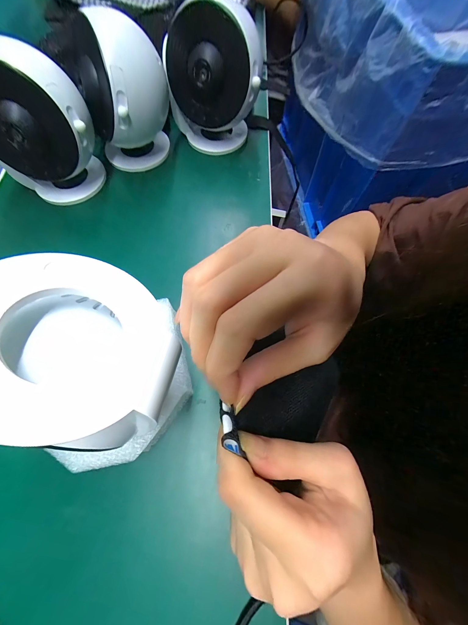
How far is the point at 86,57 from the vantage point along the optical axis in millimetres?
235

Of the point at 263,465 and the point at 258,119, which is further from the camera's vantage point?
the point at 258,119

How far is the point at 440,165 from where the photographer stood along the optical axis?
273mm

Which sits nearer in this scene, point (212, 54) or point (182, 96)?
point (212, 54)

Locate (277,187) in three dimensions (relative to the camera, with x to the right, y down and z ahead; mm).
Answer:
(96, -272, 543)

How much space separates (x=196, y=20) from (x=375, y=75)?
7.23 inches

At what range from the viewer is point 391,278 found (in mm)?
251

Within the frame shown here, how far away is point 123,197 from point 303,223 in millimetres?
336

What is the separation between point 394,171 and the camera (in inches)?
11.42

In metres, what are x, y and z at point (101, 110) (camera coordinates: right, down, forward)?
(-0.143, -0.214, 0.261)

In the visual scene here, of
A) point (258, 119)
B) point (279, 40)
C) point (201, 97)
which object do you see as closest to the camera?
point (201, 97)

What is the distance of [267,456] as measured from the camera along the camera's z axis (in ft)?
0.337

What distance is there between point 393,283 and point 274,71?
0.623 meters

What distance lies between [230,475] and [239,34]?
35.9cm

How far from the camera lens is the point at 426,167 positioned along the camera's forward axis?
27.8 centimetres

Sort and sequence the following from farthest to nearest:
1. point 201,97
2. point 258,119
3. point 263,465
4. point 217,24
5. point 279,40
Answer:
point 279,40
point 258,119
point 201,97
point 217,24
point 263,465

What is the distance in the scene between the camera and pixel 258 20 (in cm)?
47.8

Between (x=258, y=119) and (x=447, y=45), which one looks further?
(x=258, y=119)

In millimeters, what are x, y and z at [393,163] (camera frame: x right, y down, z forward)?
(182, -168, 280)

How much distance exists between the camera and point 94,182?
0.315 metres

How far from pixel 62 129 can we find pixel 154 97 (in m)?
0.106

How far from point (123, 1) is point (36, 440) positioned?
0.675 meters

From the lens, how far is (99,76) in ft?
0.781
